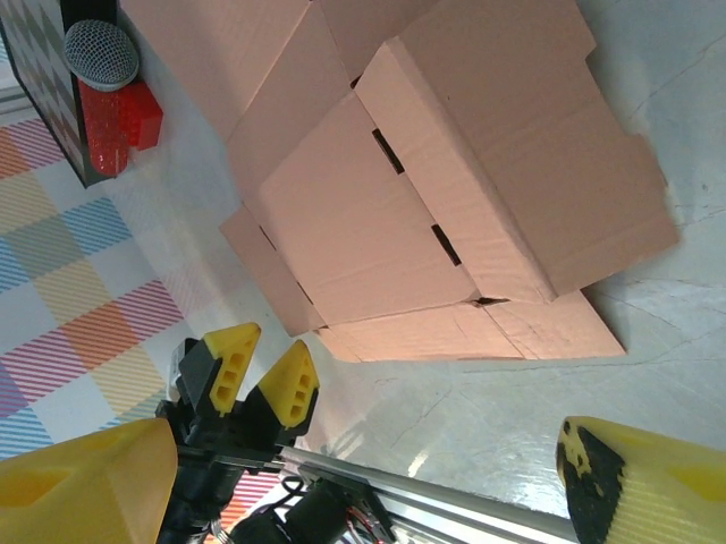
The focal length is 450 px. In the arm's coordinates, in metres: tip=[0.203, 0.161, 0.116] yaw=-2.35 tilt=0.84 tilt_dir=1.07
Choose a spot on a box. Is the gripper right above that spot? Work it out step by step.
Box: pixel (374, 238)
Spot straight below the gripper: (569, 263)
Gap right in the picture ≈ -0.090 m
Gap up in the picture ≈ -0.036 m (as if seen from straight overhead; perspective puts the point's pixel above the landing spot)
Picture right, in the arm's axes = (cos(yaw), sin(yaw)) = (cos(-2.35), sin(-2.35)) = (-0.703, -0.711)
Picture up, in the arm's axes = (-sin(yaw), cos(yaw)) = (0.711, -0.703)
Move = gap right × picture right + gap up × picture up = -0.090 × (-0.703, -0.711) + (-0.036) × (0.711, -0.703) = (0.038, 0.089) m
New position = tip + move = (0.203, 0.161) + (0.038, 0.089) = (0.241, 0.250) m
Length of the move = √(0.038² + 0.089²) = 0.097 m
Lined up (within 0.02 m)? 0.097 ≥ 0.02, so no
